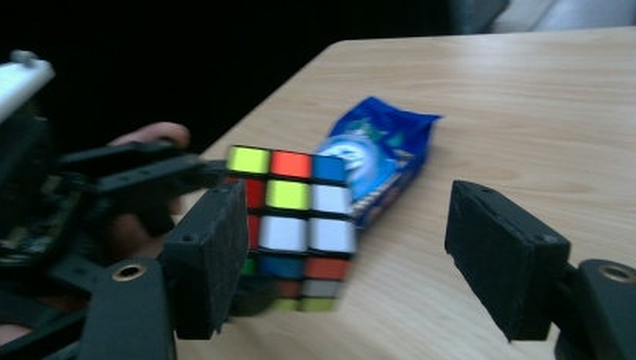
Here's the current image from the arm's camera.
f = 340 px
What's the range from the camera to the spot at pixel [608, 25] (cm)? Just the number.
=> 135.6
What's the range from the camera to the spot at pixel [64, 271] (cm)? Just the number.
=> 13.0
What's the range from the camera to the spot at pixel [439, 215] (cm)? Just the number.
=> 28.4
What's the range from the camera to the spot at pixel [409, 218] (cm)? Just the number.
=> 29.3
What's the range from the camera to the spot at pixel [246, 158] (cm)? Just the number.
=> 15.3
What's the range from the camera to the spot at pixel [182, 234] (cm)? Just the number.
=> 6.8
